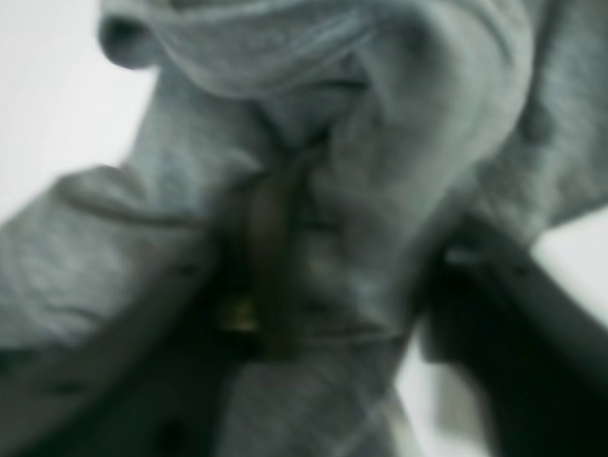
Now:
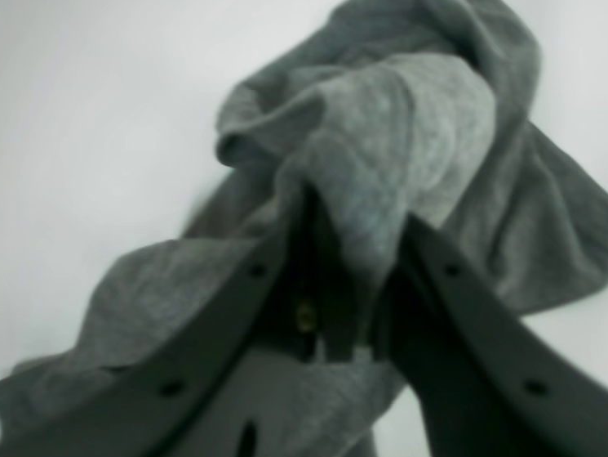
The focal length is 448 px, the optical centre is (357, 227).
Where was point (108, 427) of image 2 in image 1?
on the gripper
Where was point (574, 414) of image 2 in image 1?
on the gripper
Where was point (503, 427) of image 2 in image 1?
on the gripper
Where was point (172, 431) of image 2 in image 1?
on the gripper
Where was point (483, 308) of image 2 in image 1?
on the gripper
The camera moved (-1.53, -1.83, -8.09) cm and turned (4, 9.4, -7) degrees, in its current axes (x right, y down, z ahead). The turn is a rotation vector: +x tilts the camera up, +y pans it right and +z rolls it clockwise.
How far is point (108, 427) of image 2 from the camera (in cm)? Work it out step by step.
Same point in image 1: it moves with the camera, so can't triangulate
Estimated depth ~ 5.2 cm
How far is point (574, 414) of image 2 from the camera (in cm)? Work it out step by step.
Same point in image 1: it moves with the camera, so can't triangulate
Estimated depth ~ 5.3 cm
